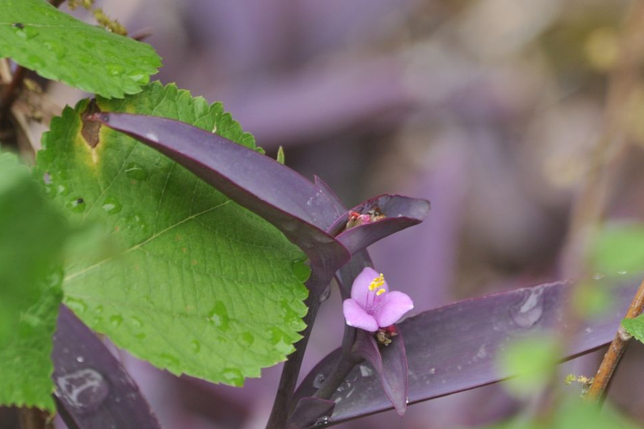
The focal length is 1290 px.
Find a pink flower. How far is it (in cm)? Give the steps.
Location: (374, 303)
Edges: (346, 299), (409, 309)
Size in pixels = sqrt((409 - 346)^2 + (309 - 299)^2) = 64 px
True size ≈ 1.8 cm
Depth = focal length * true size / size in pixels = 1290 * 1.8 / 64 = 36.3 cm
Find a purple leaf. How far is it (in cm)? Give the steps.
Location: (247, 182)
Edges: (103, 113), (349, 255)
Size in pixels = sqrt((349 - 103)^2 + (255 - 113)^2) = 284 px
True size ≈ 7.8 cm
Depth = focal length * true size / size in pixels = 1290 * 7.8 / 284 = 35.4 cm
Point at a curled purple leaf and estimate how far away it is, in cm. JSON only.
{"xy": [111, 416], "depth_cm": 40.9}
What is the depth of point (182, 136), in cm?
35.5
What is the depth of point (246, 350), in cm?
37.5
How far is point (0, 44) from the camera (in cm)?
36.5
